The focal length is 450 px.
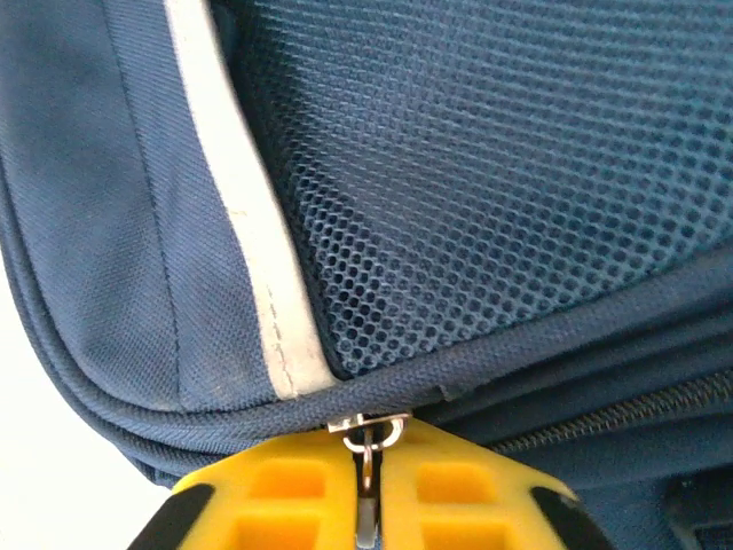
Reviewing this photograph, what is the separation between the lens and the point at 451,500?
67 millimetres

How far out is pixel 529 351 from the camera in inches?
2.81

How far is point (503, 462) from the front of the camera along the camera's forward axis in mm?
70

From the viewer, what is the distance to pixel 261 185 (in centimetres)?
8.8

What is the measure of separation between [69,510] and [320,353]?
0.924ft

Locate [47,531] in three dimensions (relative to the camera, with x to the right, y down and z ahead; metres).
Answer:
(-0.194, 0.157, 0.273)

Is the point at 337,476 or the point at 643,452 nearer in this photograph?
the point at 337,476

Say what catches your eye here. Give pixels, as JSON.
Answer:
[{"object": "blue mesh", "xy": [481, 185]}]

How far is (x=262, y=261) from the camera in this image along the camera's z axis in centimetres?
8.6

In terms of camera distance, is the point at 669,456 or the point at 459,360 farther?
the point at 669,456

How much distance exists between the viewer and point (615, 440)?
0.096 m

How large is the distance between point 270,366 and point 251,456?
1.6cm

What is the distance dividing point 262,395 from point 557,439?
6.3cm

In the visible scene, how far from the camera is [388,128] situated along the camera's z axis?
0.095 m

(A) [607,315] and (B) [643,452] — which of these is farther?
(B) [643,452]

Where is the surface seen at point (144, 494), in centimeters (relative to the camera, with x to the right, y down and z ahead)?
(-12.0, 11.9, 24.3)

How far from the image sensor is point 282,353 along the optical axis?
3.20 inches
